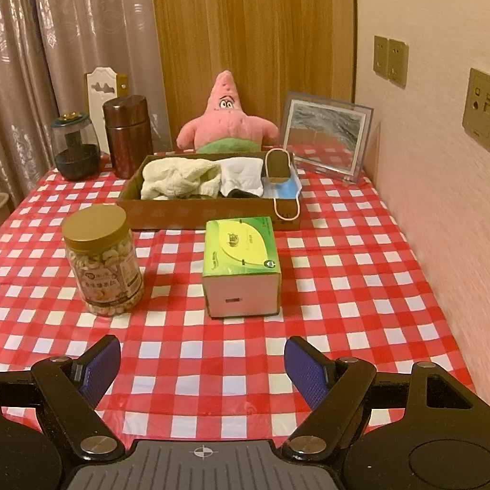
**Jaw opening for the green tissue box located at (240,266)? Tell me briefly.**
95 mm or so.

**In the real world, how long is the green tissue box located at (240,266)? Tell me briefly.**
Probably 143 mm.

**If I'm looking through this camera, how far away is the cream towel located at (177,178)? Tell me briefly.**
Looks like 660 mm.

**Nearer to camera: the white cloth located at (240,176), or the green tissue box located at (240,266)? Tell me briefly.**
That would be the green tissue box.

